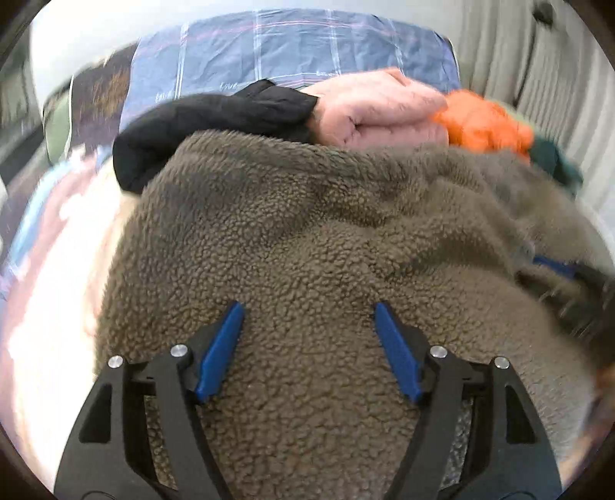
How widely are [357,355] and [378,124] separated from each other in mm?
273

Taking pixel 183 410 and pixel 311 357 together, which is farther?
pixel 311 357

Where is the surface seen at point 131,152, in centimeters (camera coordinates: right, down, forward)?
(-15.8, -8.5, 15.8)

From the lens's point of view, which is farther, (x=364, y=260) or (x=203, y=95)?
(x=203, y=95)

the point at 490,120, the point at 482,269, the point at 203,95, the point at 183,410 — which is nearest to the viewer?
the point at 183,410

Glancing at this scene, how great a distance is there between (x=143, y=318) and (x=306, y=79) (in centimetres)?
91.9

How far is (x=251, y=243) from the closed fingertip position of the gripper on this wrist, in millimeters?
49

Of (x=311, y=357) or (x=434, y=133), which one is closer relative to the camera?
(x=311, y=357)

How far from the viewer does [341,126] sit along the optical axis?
0.250 metres

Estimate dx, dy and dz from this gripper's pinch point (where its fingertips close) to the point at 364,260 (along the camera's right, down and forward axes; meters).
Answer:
(0.033, -0.027, 0.001)

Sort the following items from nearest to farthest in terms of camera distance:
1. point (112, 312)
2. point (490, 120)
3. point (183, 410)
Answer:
1. point (183, 410)
2. point (112, 312)
3. point (490, 120)

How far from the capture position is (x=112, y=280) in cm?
9.4

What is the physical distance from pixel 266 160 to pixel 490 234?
17.0 cm

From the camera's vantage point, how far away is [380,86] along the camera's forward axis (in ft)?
0.851

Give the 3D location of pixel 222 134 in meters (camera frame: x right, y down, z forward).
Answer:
(-0.059, -0.079, 0.146)

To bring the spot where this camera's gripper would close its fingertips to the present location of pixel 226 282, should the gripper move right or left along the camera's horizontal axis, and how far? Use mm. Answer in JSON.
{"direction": "left", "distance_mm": 43}

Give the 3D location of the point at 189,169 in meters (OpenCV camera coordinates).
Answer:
(-0.074, -0.049, 0.130)

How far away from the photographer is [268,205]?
147 mm

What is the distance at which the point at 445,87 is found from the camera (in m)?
0.786

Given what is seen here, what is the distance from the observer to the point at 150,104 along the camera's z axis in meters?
0.605

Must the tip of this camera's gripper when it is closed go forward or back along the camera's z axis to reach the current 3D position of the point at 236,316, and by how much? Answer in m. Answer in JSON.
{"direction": "back", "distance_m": 0.025}

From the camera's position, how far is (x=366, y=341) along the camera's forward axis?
0.344 feet

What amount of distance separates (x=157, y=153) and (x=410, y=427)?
0.265 metres

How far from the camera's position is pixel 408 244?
0.135 metres

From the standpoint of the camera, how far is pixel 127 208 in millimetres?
228

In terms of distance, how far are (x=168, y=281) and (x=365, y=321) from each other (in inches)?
4.22

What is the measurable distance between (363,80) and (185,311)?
1.147 feet
